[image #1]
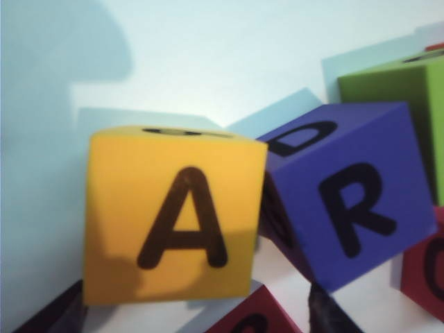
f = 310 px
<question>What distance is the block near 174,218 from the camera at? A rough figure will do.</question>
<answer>91 mm.</answer>
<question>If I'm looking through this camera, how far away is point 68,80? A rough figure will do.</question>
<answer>122 mm.</answer>
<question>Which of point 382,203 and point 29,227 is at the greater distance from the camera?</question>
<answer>Point 29,227.</answer>
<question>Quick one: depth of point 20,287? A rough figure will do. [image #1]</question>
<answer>133 mm.</answer>
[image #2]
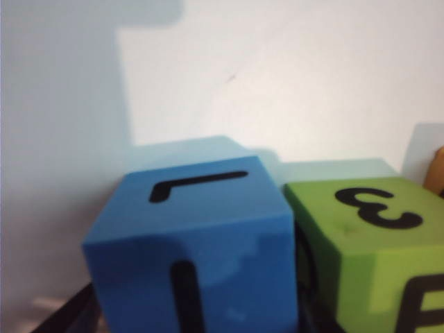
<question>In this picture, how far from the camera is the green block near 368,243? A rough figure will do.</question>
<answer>83 mm.</answer>
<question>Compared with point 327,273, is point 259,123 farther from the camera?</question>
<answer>Yes.</answer>
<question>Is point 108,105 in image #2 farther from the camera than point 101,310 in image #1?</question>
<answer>No.</answer>
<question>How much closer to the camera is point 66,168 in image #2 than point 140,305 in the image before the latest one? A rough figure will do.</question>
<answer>30 mm.</answer>
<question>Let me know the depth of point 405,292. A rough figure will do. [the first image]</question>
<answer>177 mm.</answer>
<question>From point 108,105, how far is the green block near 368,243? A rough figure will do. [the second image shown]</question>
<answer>94 mm.</answer>
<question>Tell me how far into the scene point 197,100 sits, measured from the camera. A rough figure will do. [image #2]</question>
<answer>114 mm.</answer>
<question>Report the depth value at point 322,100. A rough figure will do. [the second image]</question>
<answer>119 mm.</answer>
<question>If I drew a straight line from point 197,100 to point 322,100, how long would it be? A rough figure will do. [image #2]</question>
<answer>46 mm.</answer>
